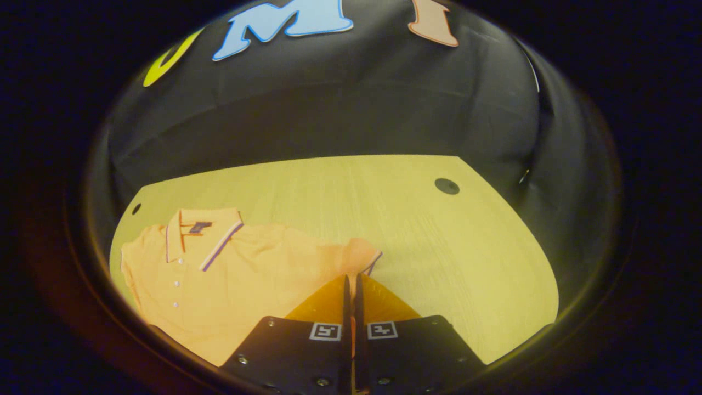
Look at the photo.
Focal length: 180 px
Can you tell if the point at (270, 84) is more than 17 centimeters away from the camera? Yes.
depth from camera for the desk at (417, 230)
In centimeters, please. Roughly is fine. That's 22 centimeters.
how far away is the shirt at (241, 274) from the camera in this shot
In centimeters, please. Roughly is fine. 15 centimeters or so.
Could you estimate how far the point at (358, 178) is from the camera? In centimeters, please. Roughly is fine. About 31 centimeters.
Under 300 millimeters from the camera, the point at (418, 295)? Yes.
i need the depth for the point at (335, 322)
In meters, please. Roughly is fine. Close to 0.07 meters.
